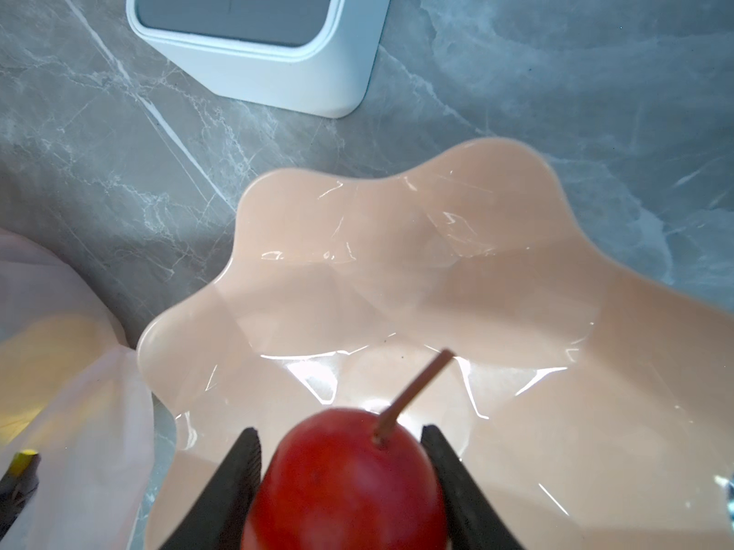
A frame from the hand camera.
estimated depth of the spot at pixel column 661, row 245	0.161 metres
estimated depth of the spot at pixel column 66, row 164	0.244 metres
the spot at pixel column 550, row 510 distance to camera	0.153 metres
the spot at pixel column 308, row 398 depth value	0.188 metres
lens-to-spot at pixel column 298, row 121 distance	0.199 metres
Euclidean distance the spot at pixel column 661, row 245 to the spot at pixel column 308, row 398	0.201 metres
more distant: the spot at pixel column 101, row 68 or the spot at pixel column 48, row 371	the spot at pixel column 101, row 68
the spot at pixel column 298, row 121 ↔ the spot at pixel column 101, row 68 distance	0.186 metres
